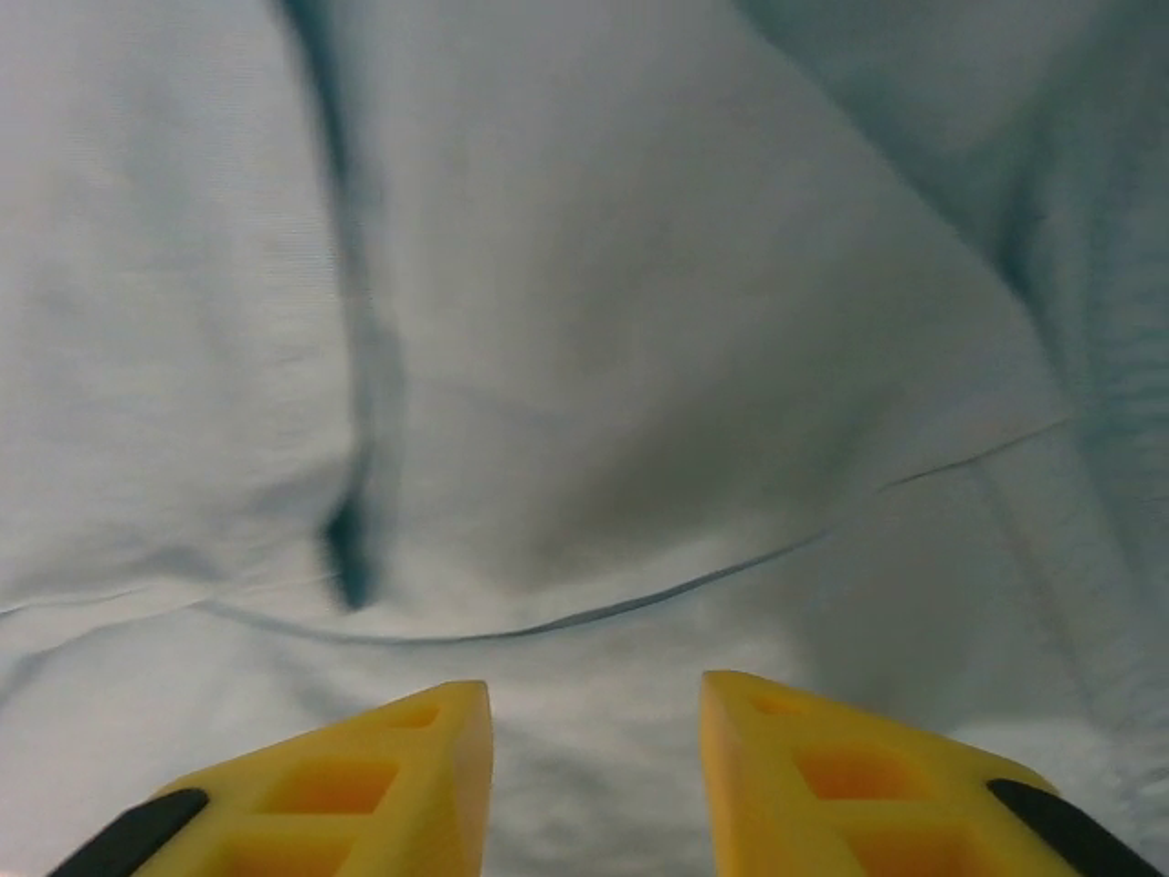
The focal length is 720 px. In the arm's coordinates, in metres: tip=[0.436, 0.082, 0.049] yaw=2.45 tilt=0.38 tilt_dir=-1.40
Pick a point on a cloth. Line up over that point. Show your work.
Cloth: at (704, 406)
Spot straight below the gripper: (648, 607)
Error right in the image ~ 0.009 m
Error up in the image ~ 0.036 m
Image right, in the arm's axes = (cos(yaw), sin(yaw)) = (cos(2.45), sin(2.45)) = (-0.770, 0.638)
Image up, in the arm's axes = (-sin(yaw), cos(yaw)) = (-0.638, -0.770)
Move = error right * image right + error up * image up = 0.009 * (-0.770, 0.638) + 0.036 * (-0.638, -0.770) = (-0.030, -0.022) m
New position = tip + move = (0.436, 0.082) + (-0.030, -0.022) = (0.406, 0.060) m
Length of the move = sqrt((-0.030)**2 + (-0.022)**2) = 0.037 m
Lined up before moving (within 0.02 m)? 0.037 >= 0.02, so no
